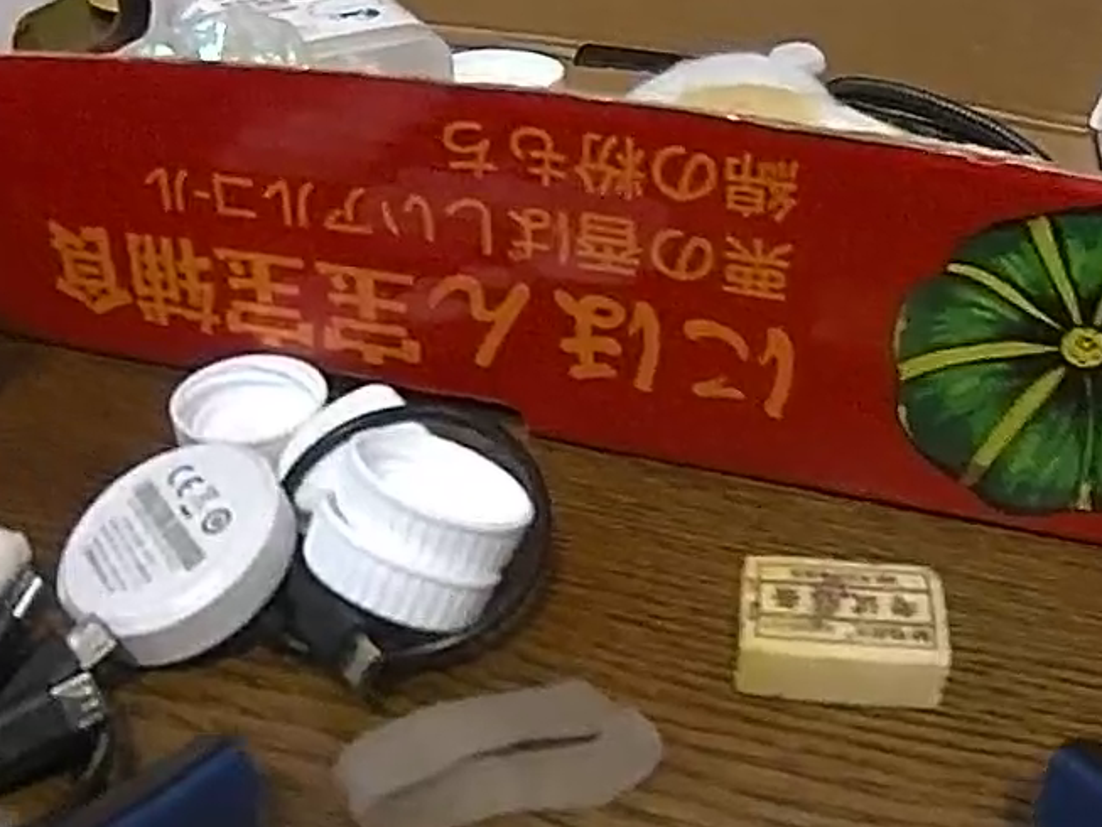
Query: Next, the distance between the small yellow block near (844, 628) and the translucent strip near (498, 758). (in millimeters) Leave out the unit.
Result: 53
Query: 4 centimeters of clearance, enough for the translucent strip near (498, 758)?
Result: yes
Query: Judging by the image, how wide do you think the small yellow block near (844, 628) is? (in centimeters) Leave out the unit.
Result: 3.1
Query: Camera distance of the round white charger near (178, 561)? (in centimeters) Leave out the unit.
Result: 18.0
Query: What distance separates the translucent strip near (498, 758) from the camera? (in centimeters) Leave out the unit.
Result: 16.8
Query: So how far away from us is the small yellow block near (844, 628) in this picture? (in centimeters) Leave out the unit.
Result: 18.2
